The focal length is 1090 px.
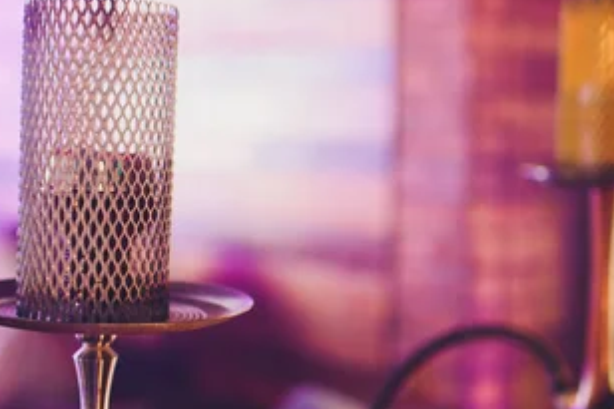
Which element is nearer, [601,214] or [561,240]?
[601,214]

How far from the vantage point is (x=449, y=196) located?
2370 millimetres

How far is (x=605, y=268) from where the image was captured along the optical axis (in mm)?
1558

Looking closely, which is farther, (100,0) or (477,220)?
(477,220)

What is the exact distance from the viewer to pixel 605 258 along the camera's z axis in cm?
156

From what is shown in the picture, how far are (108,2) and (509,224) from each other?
1.55 meters

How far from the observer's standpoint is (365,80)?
2548 millimetres

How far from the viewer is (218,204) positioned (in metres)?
3.02

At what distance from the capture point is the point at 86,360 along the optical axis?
101cm

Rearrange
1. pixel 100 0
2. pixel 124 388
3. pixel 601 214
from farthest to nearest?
1. pixel 124 388
2. pixel 601 214
3. pixel 100 0

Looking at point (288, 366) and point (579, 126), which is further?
point (288, 366)

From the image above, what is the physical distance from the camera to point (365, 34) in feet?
8.31

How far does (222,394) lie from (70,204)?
2081 millimetres

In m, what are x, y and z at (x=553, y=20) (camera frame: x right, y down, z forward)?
(0.55, -0.41, 2.41)

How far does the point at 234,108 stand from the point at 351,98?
1.57ft

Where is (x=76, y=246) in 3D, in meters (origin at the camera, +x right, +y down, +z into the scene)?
(-0.20, 0.04, 0.95)

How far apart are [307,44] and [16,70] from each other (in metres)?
1.65

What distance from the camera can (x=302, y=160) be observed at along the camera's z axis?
9.05ft

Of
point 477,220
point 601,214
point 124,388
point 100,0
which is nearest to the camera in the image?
point 100,0

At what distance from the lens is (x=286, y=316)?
9.20 ft

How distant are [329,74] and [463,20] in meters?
0.45

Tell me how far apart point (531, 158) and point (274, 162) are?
724 millimetres

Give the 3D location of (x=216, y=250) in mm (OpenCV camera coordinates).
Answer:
(-249, 126, 3011)
